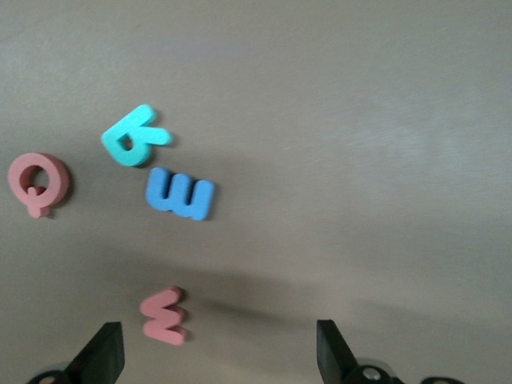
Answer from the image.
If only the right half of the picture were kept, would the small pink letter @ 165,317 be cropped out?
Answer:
Yes
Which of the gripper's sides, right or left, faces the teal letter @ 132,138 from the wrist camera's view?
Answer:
Left
